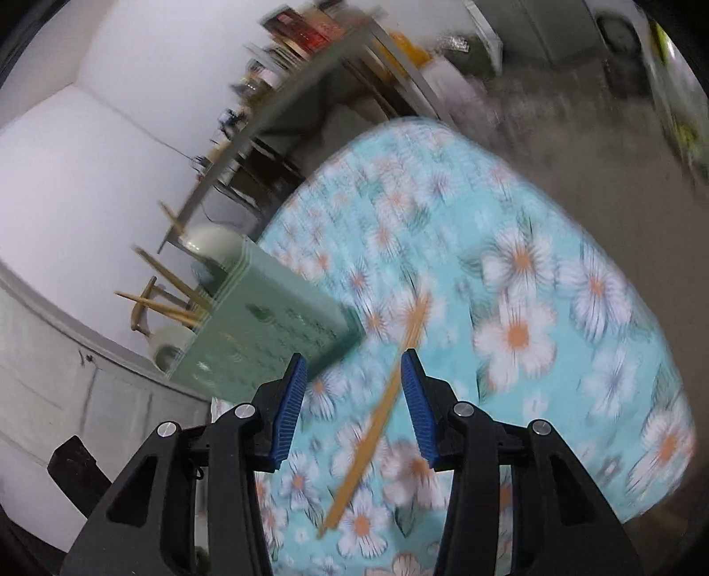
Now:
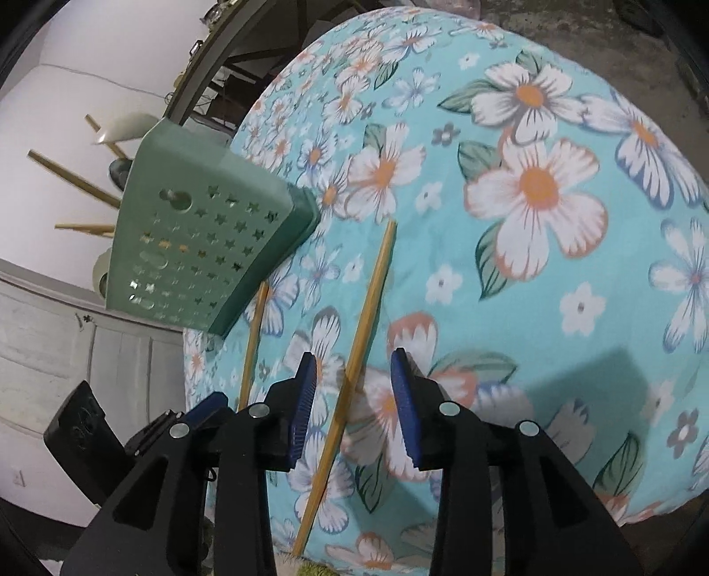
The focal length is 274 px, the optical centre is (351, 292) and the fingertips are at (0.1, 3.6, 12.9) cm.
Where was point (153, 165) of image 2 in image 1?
[247, 287]
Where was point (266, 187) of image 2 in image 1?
[328, 312]
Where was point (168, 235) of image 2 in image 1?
[246, 337]
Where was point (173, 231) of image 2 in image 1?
[251, 335]
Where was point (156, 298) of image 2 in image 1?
[220, 381]
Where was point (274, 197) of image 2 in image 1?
[334, 320]
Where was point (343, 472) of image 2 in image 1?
[383, 512]
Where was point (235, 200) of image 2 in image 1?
[305, 320]
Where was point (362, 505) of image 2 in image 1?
[399, 532]
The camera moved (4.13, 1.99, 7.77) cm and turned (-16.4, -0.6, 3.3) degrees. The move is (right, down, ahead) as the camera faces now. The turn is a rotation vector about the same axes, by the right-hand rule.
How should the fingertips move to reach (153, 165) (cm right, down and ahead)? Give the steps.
Match in image 1: (247, 287)
Lens distortion: too large to triangulate
Depth by eye ≈ 12.1 cm
Right of the camera ≈ -12.1 cm
Down from the camera ≈ -7.9 cm
Offset = (right, down, depth) - fingertips = (-12.1, -7.9, 12.1) - (0.1, 3.6, 12.9) = (-12.2, -11.5, -0.8) cm
Would closing now pinch that exact spot? no
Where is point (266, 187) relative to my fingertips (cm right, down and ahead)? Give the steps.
Match in image 1: (328, 312)
Lens distortion: too large to triangulate
Depth by eye ≈ 17.8 cm
Right of the camera ≈ -6.0 cm
Down from the camera ≈ -7.5 cm
Offset = (right, down, depth) - fingertips = (-6.0, -7.5, 17.8) - (0.1, 3.6, 12.9) = (-6.1, -11.1, 4.9) cm
Would closing now pinch that exact spot? no
